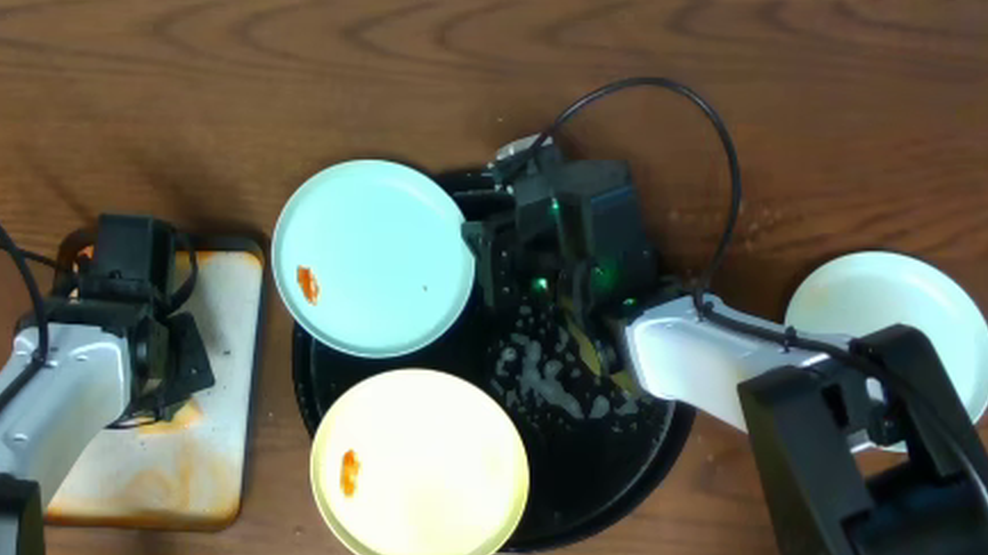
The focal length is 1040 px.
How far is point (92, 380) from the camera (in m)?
0.598
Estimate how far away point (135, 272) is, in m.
0.717
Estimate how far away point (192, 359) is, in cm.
83.5
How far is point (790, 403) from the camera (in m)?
0.496
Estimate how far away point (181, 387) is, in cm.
83.2
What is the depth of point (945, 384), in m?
0.499
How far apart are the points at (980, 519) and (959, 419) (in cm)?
4.7
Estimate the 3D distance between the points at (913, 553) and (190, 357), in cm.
53.7
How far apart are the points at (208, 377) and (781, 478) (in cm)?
46.6
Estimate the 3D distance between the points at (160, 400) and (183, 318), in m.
0.068
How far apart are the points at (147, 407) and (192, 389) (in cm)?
3.9
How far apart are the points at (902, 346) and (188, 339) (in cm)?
52.4
